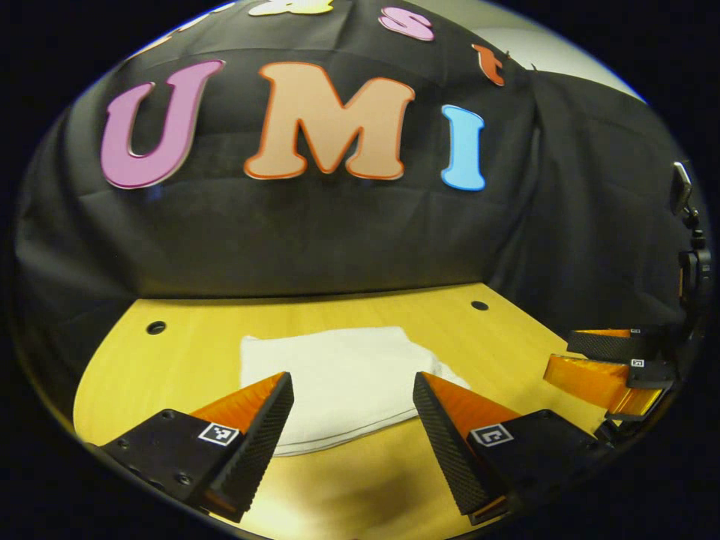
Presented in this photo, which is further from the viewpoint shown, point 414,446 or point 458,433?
point 414,446

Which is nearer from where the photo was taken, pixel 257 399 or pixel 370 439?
pixel 257 399

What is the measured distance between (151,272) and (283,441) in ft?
1.364

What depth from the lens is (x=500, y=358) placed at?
36.2 cm

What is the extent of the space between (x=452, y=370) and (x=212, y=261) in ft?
1.516

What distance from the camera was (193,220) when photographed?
319 mm

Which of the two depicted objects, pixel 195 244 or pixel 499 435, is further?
pixel 195 244

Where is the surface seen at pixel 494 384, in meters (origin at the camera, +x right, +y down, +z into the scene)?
(0.214, 0.204, 0.296)

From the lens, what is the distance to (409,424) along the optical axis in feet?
0.770

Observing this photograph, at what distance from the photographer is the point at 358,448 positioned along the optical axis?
0.196 meters

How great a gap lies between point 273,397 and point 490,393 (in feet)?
1.089

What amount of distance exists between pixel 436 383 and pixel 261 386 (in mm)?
98

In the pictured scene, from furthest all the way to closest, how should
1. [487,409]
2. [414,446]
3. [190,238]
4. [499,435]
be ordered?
[190,238] → [414,446] → [487,409] → [499,435]

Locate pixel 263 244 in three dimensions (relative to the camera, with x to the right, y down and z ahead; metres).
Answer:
(-0.165, -0.051, 0.386)

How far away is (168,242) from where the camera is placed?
0.323 m

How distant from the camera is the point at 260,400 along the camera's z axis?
91 mm

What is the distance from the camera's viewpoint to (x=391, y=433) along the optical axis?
0.725 feet

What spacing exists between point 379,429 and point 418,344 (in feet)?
0.662

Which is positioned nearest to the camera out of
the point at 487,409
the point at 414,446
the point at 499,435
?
the point at 499,435

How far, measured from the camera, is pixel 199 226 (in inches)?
13.00

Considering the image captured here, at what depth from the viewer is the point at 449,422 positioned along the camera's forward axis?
7.3 cm

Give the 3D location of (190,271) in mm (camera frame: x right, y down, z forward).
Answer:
(-317, 2, 368)

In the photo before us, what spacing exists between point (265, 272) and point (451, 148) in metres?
0.461
